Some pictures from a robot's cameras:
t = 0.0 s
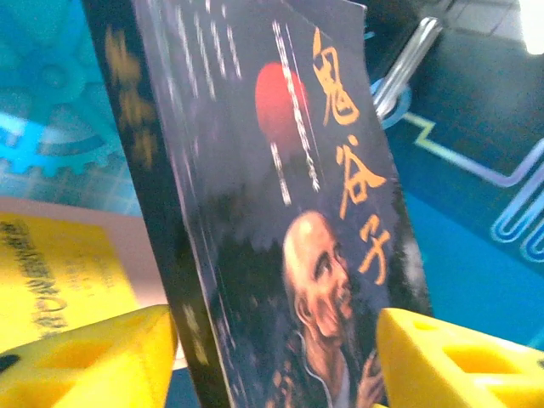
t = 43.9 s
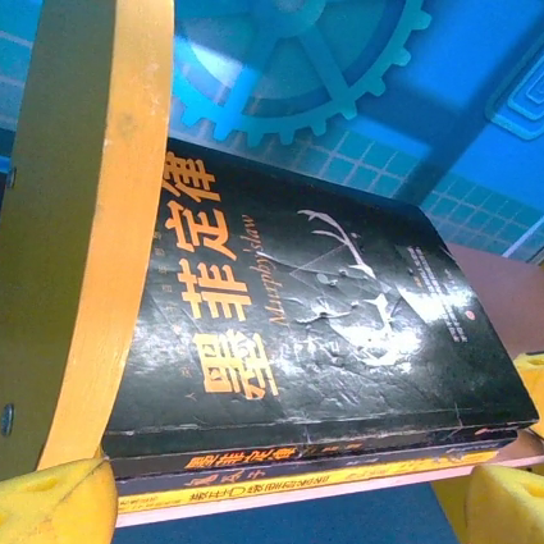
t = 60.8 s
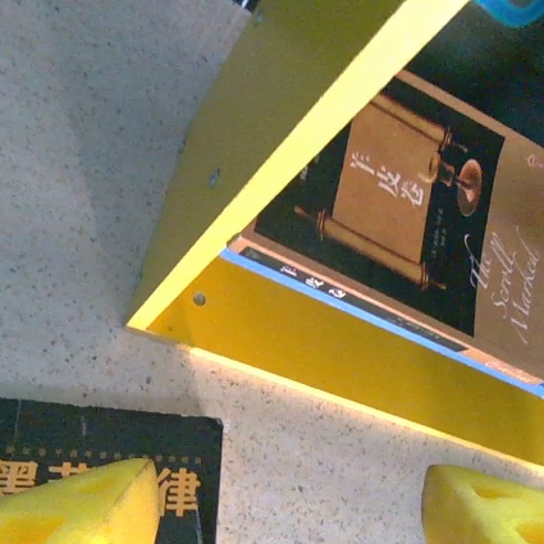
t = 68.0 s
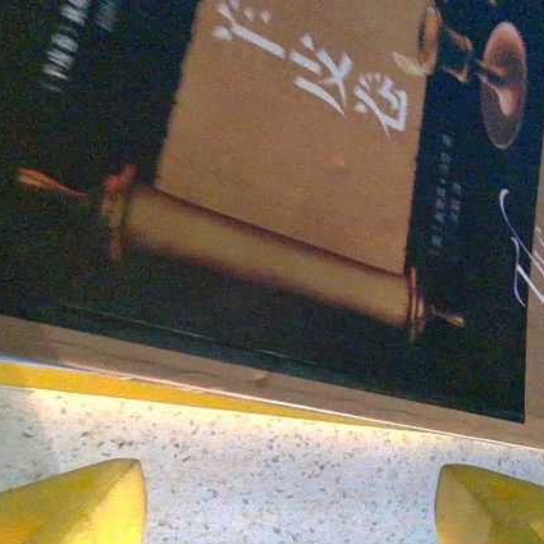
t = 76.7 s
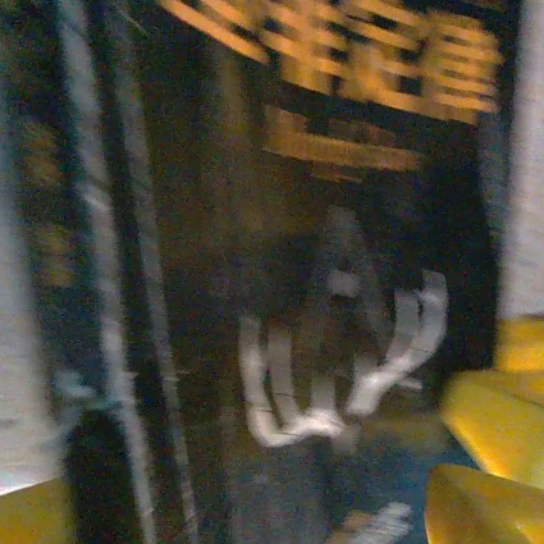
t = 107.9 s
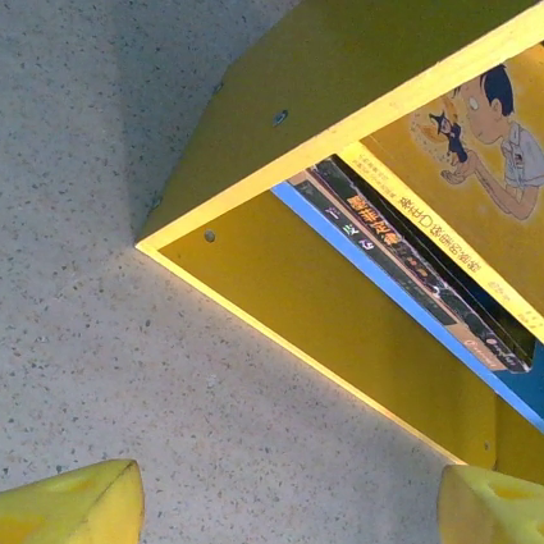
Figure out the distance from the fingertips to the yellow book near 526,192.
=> ~24.9cm
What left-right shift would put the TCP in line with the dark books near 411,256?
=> right by 6.4cm
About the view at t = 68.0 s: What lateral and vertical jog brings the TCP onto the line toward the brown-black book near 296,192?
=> right by 0.1cm, up by 4.8cm
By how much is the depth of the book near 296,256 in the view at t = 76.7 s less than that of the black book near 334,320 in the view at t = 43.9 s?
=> 9.0cm
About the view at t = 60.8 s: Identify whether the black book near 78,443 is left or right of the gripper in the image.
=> left
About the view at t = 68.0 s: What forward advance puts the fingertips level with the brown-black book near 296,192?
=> ~3.0cm
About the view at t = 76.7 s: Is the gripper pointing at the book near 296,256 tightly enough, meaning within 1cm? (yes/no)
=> no
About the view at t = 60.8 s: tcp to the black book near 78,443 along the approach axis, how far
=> ~14.8cm
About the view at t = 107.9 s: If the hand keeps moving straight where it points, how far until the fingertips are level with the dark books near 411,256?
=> ~18.2cm
